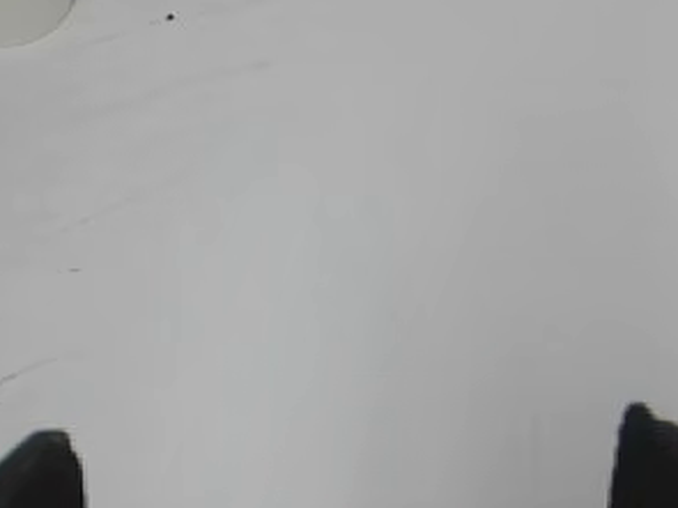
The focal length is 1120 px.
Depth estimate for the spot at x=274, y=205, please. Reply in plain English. In camera coordinates, the spot at x=274, y=205 has a depth of 41.7cm.
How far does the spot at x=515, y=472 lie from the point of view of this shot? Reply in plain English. The spot at x=515, y=472 appears at a camera distance of 35.0cm.
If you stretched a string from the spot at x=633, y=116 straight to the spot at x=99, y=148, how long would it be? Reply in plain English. Measured in 3D, the distance from the spot at x=633, y=116 to the spot at x=99, y=148 is 20.6cm.
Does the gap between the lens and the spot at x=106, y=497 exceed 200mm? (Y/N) Y
